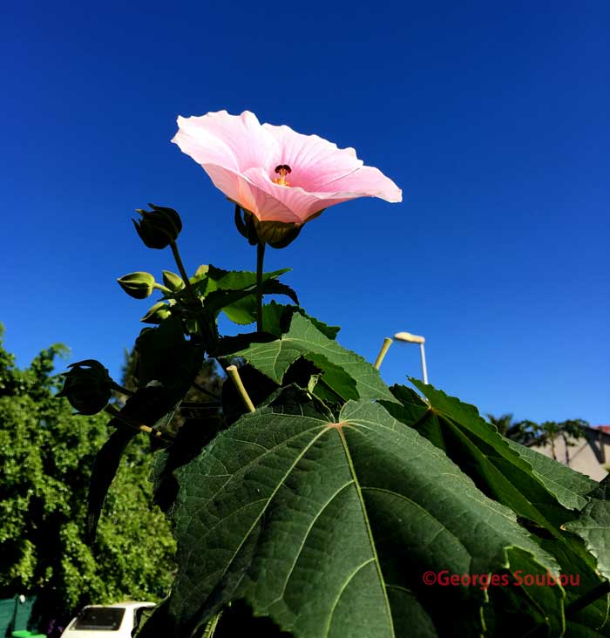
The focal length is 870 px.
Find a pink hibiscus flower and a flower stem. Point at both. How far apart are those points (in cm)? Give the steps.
Pink hibiscus flower: at (278, 166), depth ≈ 46.8 cm
Flower stem: at (259, 283), depth ≈ 44.1 cm
Difference in the image plane ≈ 6.4 cm
Depth difference = 46.8 - 44.1 = 2.7 cm
Straight-line distance = √(difference in the image plane² + depth difference²) = √(6.4² + 2.7²) = 6.9 cm
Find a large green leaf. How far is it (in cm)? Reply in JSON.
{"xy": [508, 478], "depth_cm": 43.0}
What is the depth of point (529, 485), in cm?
41.9
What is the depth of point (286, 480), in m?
0.347
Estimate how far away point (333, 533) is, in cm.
32.0
